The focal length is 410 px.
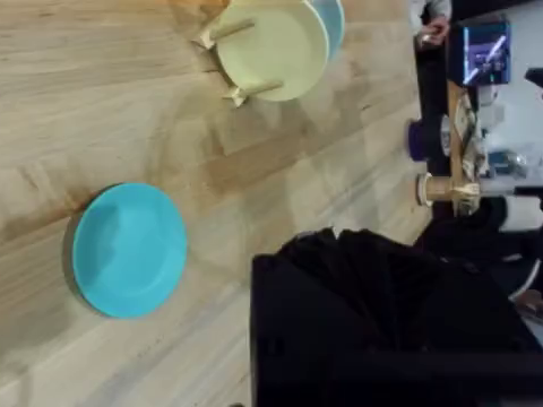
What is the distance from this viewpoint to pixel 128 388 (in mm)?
347

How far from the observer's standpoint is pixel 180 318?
1.302 feet

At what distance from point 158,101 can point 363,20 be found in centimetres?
53.4

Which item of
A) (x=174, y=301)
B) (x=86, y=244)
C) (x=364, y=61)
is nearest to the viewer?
(x=86, y=244)

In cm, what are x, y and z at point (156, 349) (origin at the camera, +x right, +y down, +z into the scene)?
(-10.6, 13.5, 37.3)

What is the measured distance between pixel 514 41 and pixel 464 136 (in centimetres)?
53.0

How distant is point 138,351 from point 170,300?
53 millimetres

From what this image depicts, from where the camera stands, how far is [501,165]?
2307 mm

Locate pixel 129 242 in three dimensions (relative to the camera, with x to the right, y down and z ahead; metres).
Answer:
(-0.122, 0.034, 0.345)

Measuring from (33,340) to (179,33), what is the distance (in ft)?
0.993

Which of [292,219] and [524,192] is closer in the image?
[292,219]

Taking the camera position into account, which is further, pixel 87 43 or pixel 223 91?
pixel 223 91

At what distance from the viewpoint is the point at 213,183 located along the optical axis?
1.437 feet

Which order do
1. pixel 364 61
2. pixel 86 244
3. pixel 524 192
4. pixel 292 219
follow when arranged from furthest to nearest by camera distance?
pixel 524 192 → pixel 364 61 → pixel 292 219 → pixel 86 244

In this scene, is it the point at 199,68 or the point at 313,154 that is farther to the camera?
the point at 313,154

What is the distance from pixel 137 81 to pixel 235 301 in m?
0.256

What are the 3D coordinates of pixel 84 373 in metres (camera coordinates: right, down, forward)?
(-0.148, 0.134, 0.314)

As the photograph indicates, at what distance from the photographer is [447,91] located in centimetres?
197.4

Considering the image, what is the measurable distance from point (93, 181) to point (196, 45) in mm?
186

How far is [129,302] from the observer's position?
341 mm

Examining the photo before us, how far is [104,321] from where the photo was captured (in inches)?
12.98

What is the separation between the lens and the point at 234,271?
0.465 m

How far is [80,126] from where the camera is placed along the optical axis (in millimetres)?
317
